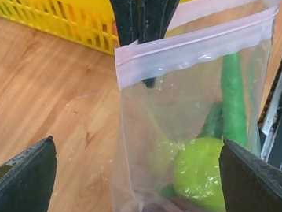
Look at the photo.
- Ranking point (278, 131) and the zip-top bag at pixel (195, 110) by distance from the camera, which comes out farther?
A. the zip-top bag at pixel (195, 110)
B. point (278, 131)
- B
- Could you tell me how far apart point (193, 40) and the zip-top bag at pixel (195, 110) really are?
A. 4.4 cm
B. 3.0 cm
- A
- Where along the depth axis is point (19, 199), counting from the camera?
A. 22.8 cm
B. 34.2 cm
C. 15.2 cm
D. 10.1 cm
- D
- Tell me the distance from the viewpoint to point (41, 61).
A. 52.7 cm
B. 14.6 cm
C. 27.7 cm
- A
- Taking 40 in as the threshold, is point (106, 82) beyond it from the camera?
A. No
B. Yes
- A
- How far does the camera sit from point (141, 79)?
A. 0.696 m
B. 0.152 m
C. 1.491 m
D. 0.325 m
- B
